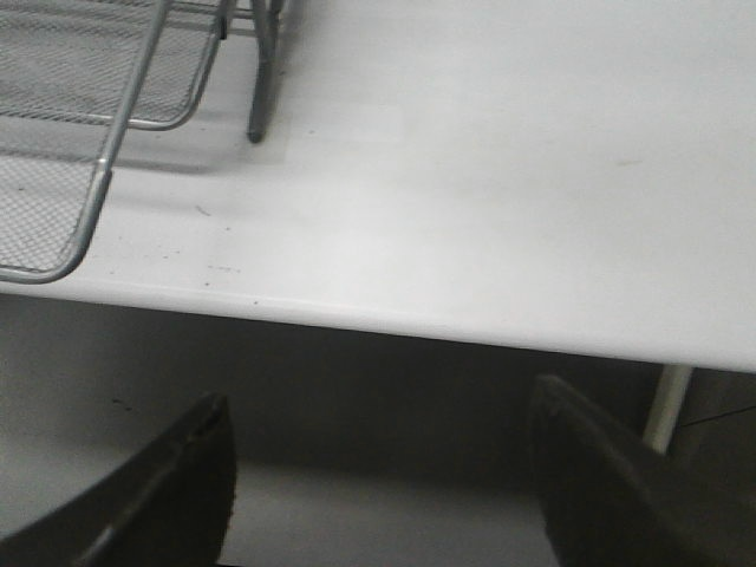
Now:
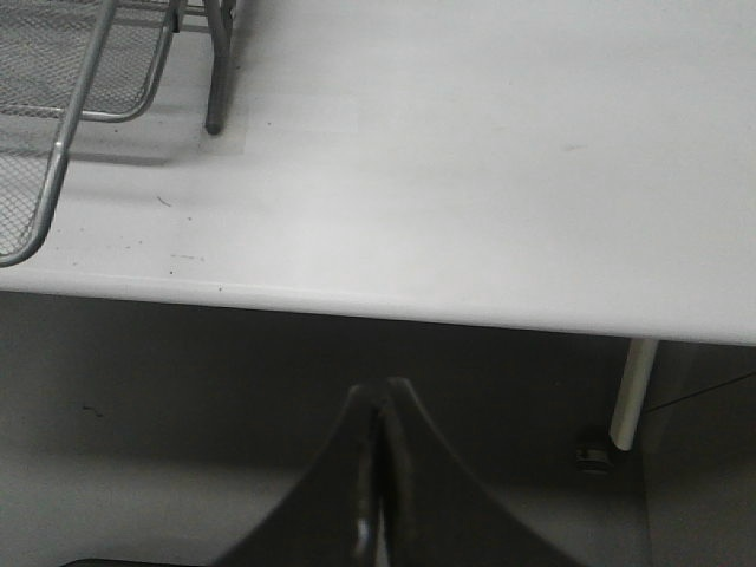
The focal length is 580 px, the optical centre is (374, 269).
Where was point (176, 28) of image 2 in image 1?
[223, 35]
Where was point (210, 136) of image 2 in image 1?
[252, 144]
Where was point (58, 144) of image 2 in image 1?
[102, 161]
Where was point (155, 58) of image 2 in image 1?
[200, 66]
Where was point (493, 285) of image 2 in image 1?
[538, 310]
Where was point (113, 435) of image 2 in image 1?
[141, 427]
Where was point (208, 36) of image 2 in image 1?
[254, 40]
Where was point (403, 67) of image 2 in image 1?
[450, 78]
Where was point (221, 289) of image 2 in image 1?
[257, 303]
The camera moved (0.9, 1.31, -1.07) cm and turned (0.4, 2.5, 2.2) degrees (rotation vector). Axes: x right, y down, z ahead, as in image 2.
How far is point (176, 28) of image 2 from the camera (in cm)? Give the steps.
Same point in image 1: (223, 35)
Lens distortion: small
Corrected for the turn = (223, 35) rotated by (-0.4, -2.5, -2.2) degrees = (187, 43)
Shift in y = 43 − 28 = 15 px
Pixels from centre = 43 − 269 = -226 px
Depth = (focal length × move down − pixels from centre × move ahead) ÷ shift = (580 × 1.31 − (-226) × (-1.07)) ÷ 15 = (759.8 − 241.82) ÷ 15 = 517.98 ÷ 15 = 34.5 cm
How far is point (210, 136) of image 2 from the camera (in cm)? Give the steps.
Same point in image 1: (252, 144)
Lens distortion: small
Corrected for the turn = (252, 144) rotated by (-0.4, -2.5, -2.2) degrees = (221, 152)
Shift in y = 152 − 136 = 16 px
Pixels from centre = 152 − 269 = -117 px
Depth = (focal length × move down − pixels from centre × move ahead) ÷ shift = (580 × 1.31 − (-117) × (-1.07)) ÷ 16 = (759.8 − 125.19) ÷ 16 = 634.61 ÷ 16 = 39.7 cm
